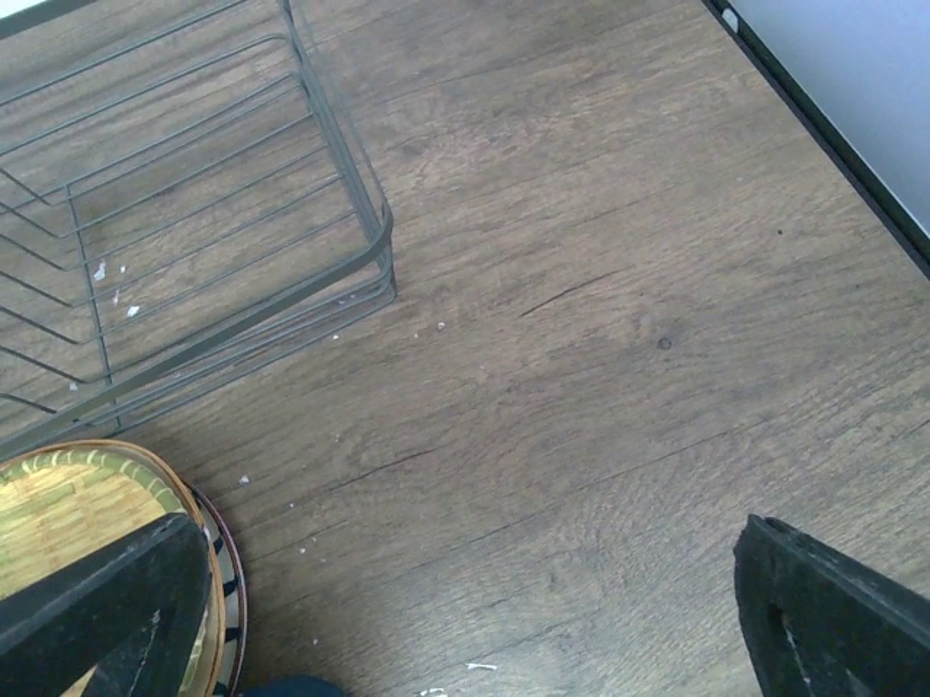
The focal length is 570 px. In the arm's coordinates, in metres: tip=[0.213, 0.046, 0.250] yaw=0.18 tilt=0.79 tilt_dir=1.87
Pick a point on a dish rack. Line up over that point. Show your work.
Dish rack: pixel (195, 214)
Going straight down, the gripper lands at: (521, 553)
Offset right in the image ≈ -0.232 m
Offset up in the image ≈ 0.235 m
Image right, in the arm's axes = (cos(yaw), sin(yaw)) = (cos(0.18), sin(0.18)) = (0.984, 0.179)
Image up, in the arm's axes = (-sin(yaw), cos(yaw)) = (-0.179, 0.984)
Move = offset right × image right + offset up × image up = -0.232 × (0.984, 0.179) + 0.235 × (-0.179, 0.984) = (-0.270, 0.190) m
Goal = tip + move = (0.213, 0.046) + (-0.270, 0.190) = (-0.057, 0.236) m
Distance to move = √((-0.270)² + 0.190²) = 0.330 m
Lined up to begin with (within 0.02 m)? 0.330 ≥ 0.02, so no
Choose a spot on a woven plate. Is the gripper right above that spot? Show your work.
Woven plate: pixel (73, 497)
Going straight down, the gripper lands at: (521, 553)
Offset right in the image ≈ -0.251 m
Offset up in the image ≈ 0.029 m
Image right, in the arm's axes = (cos(yaw), sin(yaw)) = (cos(0.18), sin(0.18)) = (0.984, 0.179)
Image up, in the arm's axes = (-sin(yaw), cos(yaw)) = (-0.179, 0.984)
Move = offset right × image right + offset up × image up = -0.251 × (0.984, 0.179) + 0.029 × (-0.179, 0.984) = (-0.252, -0.016) m
Goal = tip + move = (0.213, 0.046) + (-0.252, -0.016) = (-0.039, 0.030) m
Distance to move = √((-0.252)² + (-0.016)²) = 0.253 m
Lined up (within 0.02 m)? 0.253 ≥ 0.02, so no
